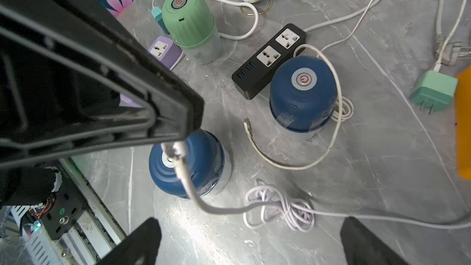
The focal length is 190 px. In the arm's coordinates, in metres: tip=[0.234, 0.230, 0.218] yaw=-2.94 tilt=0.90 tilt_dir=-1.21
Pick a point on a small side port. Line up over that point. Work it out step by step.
Small side port: at (293, 106)
Spot straight below the gripper: (273, 217)
Gap right in the image ≈ 0.037 m
Gap up in the image ≈ 0.111 m
Image right, in the arm's axes = (cos(yaw), sin(yaw)) = (cos(-2.94), sin(-2.94)) = (-0.980, -0.200)
Image up, in the arm's axes = (-sin(yaw), cos(yaw)) = (0.200, -0.980)
Move = gap right · image right + gap up · image up = 0.037 · (-0.980, -0.200) + 0.111 · (0.200, -0.980) = (-0.014, -0.116) m
Goal = tip + move = (0.234, 0.230) + (-0.014, -0.116) = (0.220, 0.114) m
Length of the move = √((-0.014)² + (-0.116)²) = 0.117 m
Lined up before the move (within 0.02 m)? 0.117 ≥ 0.02, so no
